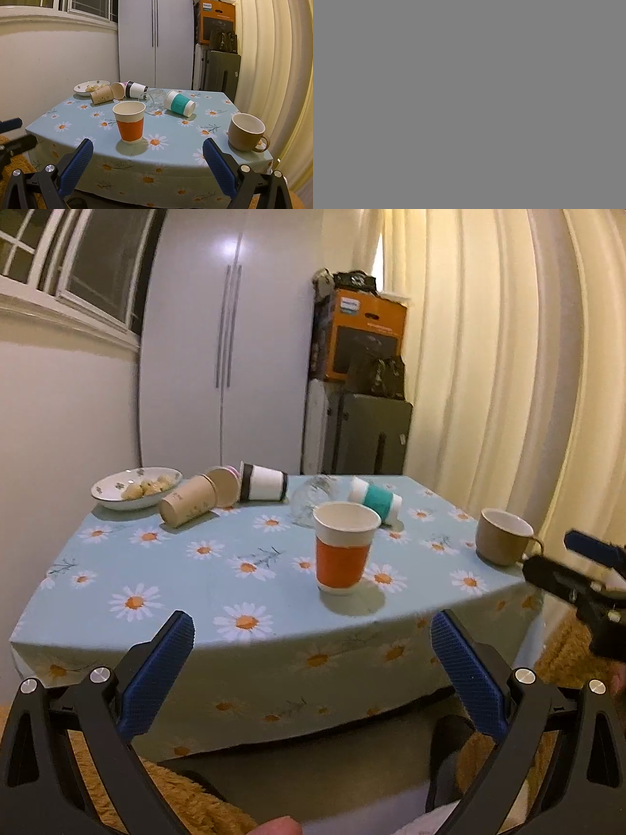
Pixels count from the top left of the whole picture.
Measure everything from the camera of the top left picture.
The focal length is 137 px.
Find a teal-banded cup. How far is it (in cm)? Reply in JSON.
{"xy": [179, 103], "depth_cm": 43.5}
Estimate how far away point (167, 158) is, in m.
0.282
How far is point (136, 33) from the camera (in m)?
1.638
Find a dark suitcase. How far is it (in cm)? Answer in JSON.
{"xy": [221, 72], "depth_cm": 117.0}
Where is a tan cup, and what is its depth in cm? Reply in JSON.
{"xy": [102, 94], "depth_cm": 53.3}
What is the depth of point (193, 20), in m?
1.437
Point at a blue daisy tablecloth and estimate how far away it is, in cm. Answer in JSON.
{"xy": [193, 155], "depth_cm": 28.5}
